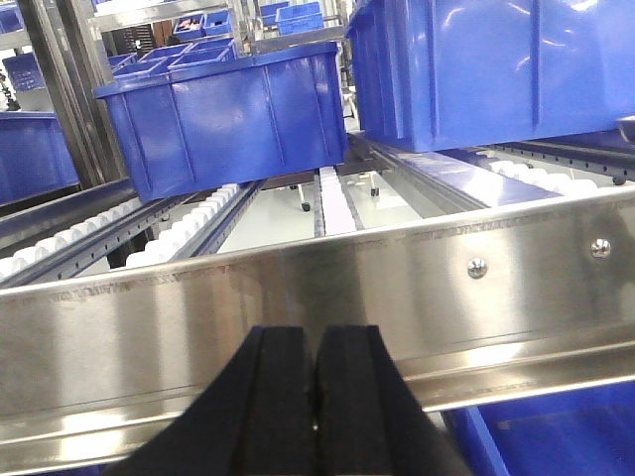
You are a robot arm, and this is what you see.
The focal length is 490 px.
Question: I want to know how far the spot at pixel 36,420 is from the camera.
[a] 18 in [b] 10 in
Answer: b

Question: I want to know how far the spot at pixel 356,67 is from the camera.
[a] 118 in [b] 64 in [c] 35 in
Answer: c

Question: I want to know how far the spot at pixel 78,208 is from the camera.
[a] 29 in [b] 41 in
Answer: a

Question: I want to know how far the spot at pixel 35,240 is from the camera.
[a] 14 in [b] 26 in
Answer: b

Question: I want to know how far the spot at pixel 78,230 is from the camera.
[a] 48 in [b] 23 in
Answer: b

